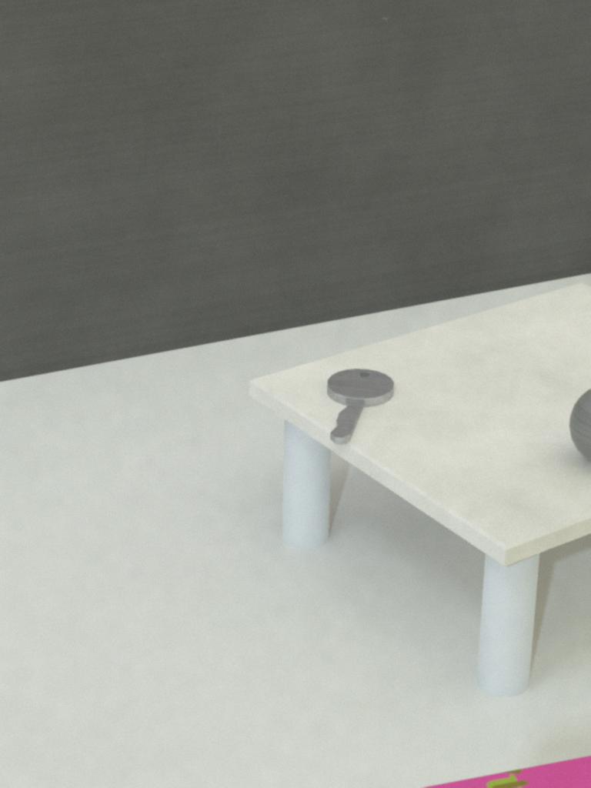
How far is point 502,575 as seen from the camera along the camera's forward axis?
673mm

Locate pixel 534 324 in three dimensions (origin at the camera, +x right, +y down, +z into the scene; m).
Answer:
(0.097, -0.028, 0.809)

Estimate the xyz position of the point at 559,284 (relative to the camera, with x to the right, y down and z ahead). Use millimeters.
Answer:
(135, -56, 1017)

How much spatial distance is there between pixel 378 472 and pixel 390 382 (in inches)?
2.26

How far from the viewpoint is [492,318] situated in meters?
0.813

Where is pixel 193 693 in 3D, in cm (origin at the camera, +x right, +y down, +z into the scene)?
(-3.5, 10.4, 69.3)

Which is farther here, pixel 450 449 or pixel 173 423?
pixel 173 423

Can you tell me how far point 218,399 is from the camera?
0.895m

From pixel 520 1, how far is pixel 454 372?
25.3 cm

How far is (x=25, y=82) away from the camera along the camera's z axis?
852 millimetres

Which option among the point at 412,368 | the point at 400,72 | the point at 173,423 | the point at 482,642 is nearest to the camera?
the point at 482,642

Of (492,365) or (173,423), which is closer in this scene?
(492,365)

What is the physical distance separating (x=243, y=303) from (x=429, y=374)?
0.199m

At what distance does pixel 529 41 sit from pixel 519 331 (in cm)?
21.0

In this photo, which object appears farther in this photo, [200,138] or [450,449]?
[200,138]

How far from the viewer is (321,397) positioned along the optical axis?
29.39 inches

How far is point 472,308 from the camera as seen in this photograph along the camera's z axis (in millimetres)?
988

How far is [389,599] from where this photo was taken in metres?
0.749

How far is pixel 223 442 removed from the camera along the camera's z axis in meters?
0.859

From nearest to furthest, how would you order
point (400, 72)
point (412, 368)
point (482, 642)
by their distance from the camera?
1. point (482, 642)
2. point (412, 368)
3. point (400, 72)

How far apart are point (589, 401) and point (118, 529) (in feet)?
0.675

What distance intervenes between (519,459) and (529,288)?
31.8 cm

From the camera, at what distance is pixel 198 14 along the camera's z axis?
0.873 metres
